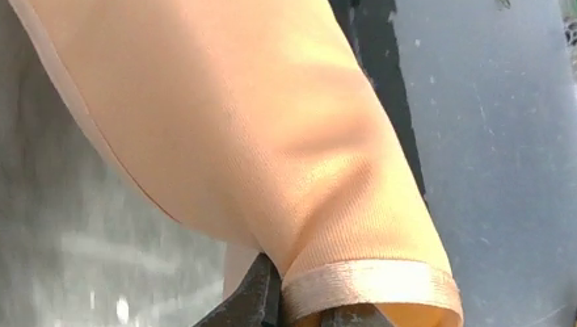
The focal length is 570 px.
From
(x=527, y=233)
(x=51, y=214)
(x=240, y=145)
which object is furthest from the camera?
(x=527, y=233)

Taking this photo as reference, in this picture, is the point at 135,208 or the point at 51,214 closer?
the point at 51,214

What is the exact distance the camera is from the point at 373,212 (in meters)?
0.115

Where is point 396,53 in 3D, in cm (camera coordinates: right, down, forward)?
(8.6, -8.6, 44.4)

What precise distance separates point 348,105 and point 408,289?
0.159 ft

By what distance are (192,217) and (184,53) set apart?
0.041 meters

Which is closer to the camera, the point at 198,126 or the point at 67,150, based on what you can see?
the point at 198,126

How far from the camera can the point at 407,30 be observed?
46.2cm

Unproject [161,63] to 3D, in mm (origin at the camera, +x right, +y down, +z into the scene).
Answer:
(-31, -25, 146)

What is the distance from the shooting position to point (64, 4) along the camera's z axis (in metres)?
0.163

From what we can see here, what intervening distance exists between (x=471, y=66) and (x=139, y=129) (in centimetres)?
44.0

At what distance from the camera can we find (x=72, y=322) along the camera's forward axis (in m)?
0.252

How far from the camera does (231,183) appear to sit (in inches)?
5.04

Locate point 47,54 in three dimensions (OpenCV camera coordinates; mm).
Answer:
(-66, -30, 164)

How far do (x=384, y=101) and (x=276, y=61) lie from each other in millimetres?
291

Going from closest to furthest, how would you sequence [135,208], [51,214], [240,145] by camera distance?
[240,145] < [51,214] < [135,208]

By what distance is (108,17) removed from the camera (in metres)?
0.156

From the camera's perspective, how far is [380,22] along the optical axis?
436 mm

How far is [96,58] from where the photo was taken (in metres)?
0.157

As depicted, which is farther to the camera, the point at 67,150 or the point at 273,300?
the point at 67,150

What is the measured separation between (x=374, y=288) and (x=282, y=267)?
0.021 meters

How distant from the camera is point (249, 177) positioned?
0.408ft

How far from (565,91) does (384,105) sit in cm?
38.0
